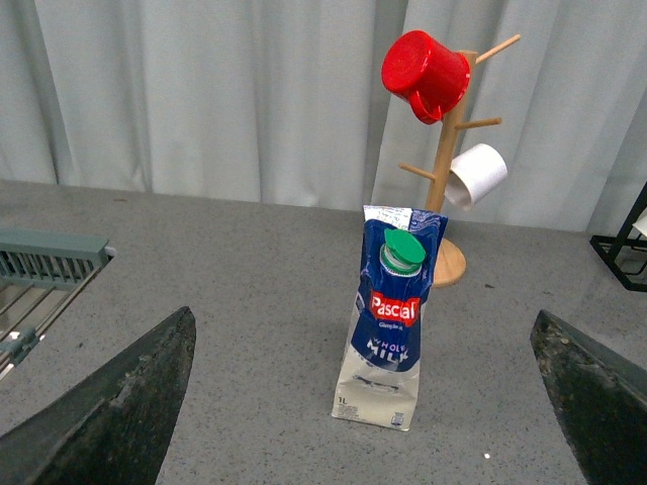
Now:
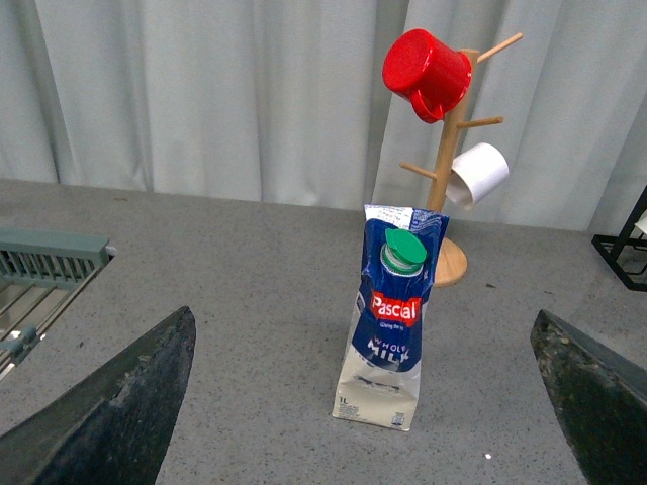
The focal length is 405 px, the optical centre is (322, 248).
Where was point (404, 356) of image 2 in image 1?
[403, 355]
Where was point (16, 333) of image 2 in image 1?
[15, 334]
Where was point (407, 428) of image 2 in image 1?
[406, 428]
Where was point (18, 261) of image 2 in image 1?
[17, 261]
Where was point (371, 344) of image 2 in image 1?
[370, 343]
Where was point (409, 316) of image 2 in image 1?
[408, 316]
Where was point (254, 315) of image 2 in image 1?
[253, 316]
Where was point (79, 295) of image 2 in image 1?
[78, 296]
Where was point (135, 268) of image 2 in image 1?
[135, 268]
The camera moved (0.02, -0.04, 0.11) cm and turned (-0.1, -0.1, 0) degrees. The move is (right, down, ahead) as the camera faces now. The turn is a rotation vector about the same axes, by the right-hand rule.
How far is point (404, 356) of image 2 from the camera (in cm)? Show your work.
Match in image 1: (403, 355)
Lens distortion: small
Without the rotation = (403, 355) rotated by (0.1, 0.1, 0) degrees = (404, 354)
Parallax in y = 354 − 356 = -2 px, too small to triangulate
Depth by eye ≈ 29.3 cm
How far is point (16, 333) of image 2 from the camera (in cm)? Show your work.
Match in image 1: (15, 334)
Lens distortion: small
Without the rotation = (15, 334) rotated by (0.1, 0.1, 0) degrees = (16, 333)
Parallax in x = 16 − 16 = 0 px, too small to triangulate
Depth by eye ≈ 50.5 cm
